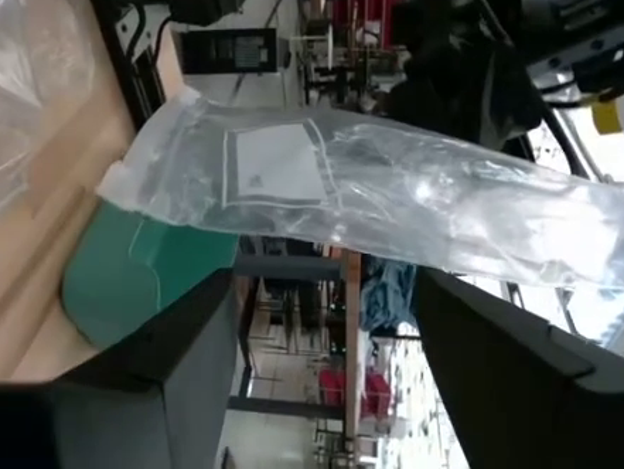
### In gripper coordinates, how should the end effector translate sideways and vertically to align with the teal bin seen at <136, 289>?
14.5 centimeters to the left and 16.6 centimeters down.

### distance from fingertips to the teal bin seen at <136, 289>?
About 36.3 centimeters.

